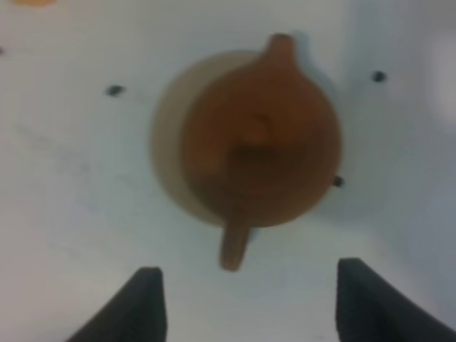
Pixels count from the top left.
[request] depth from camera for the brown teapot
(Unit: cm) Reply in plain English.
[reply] Looks like 21 cm.
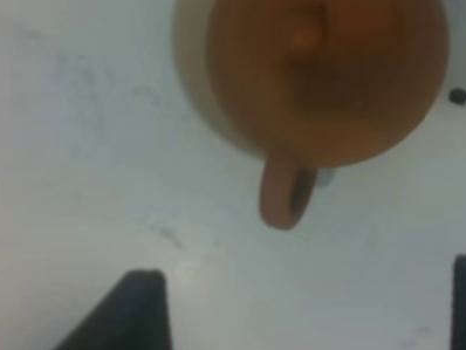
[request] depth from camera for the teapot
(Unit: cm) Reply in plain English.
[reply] Looks like 23 cm.
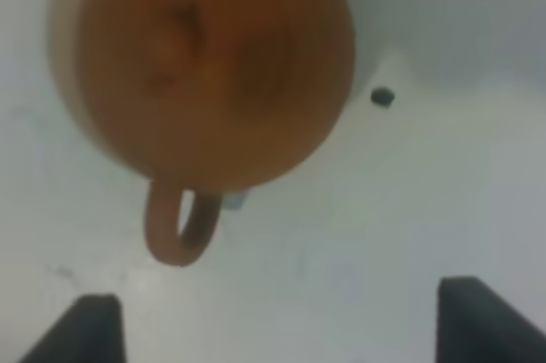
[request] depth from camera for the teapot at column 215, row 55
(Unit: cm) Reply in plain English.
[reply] Looks like 21 cm.
